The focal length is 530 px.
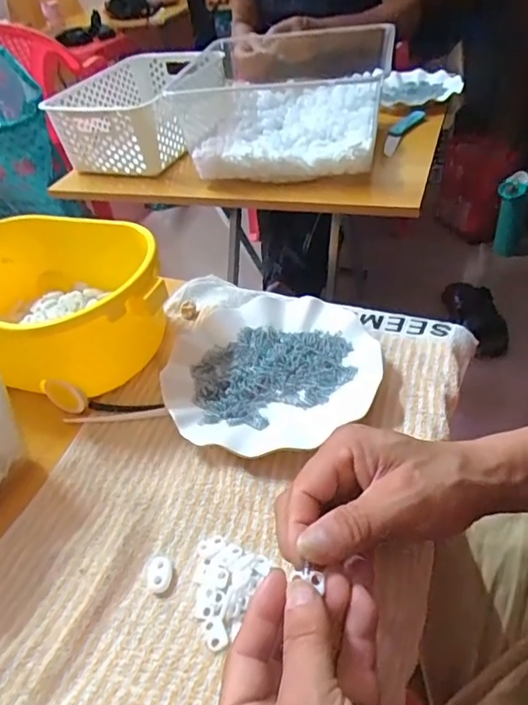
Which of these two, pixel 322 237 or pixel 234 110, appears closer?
pixel 234 110

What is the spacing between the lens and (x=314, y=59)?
109.5cm

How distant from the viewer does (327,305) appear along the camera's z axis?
513mm

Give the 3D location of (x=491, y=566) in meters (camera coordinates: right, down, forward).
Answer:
(0.163, 0.153, 0.378)

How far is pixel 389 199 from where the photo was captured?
0.73 meters

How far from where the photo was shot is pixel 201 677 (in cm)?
30.0

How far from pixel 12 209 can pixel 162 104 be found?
77.6cm

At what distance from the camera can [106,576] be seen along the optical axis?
0.35m

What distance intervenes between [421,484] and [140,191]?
2.302 ft

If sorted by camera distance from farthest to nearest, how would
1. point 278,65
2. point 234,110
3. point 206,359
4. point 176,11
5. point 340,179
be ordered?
point 176,11 > point 278,65 > point 234,110 > point 340,179 > point 206,359

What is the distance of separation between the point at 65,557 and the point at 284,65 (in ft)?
3.54

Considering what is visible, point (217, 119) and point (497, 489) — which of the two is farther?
point (217, 119)

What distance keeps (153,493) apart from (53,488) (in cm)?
8.4

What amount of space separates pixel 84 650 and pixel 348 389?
0.26m

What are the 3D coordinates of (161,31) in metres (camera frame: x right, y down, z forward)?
(-0.437, -1.368, 2.245)

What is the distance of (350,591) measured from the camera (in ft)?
0.87

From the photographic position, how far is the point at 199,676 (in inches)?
11.82

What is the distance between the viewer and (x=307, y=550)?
269 mm

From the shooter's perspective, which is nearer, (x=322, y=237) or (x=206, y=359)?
(x=206, y=359)

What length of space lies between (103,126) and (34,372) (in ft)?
1.73

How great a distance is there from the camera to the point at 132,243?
0.51 metres

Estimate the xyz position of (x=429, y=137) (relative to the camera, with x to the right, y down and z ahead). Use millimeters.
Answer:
(269, -350, 857)

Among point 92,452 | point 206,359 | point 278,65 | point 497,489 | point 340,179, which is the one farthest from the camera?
point 278,65
